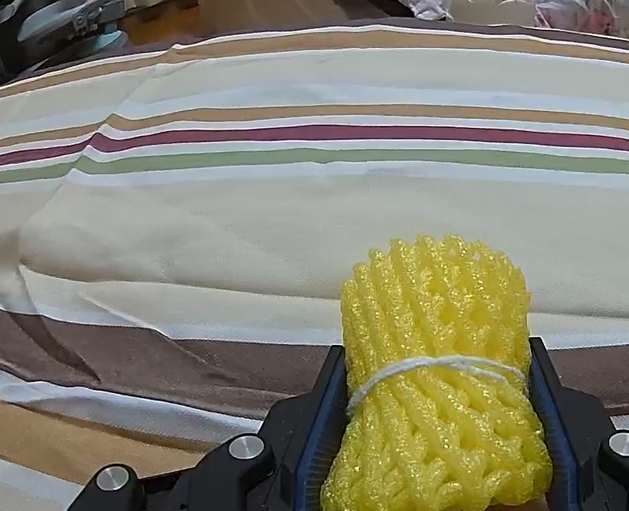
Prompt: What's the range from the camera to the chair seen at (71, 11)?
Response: 159.6 cm

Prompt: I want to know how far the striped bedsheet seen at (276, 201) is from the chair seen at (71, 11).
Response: 201.8 cm

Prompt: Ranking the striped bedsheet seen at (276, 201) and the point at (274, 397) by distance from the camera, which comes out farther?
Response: the striped bedsheet seen at (276, 201)

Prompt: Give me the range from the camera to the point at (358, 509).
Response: 7.4 cm

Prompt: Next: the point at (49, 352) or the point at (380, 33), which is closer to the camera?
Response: the point at (49, 352)

